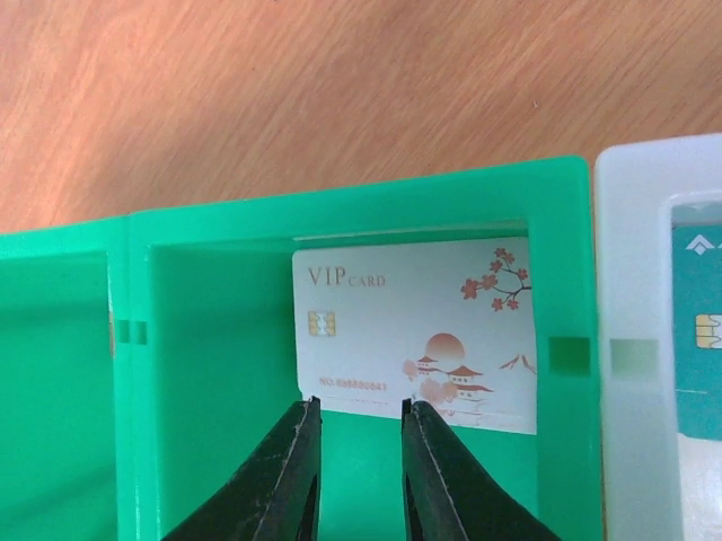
Laterally, the green compartmented tray seen at 199,380 lies away from the gripper tips by 1.9 inches left.
Laterally, the white credit card lies away from the gripper tips by 0.8 inches right.
The remaining forward travel before the fingers are even with the green compartmented tray seen at 199,380 is 1.4 inches.
The approach-axis offset between the TCP and the white credit card is 2.0 inches.
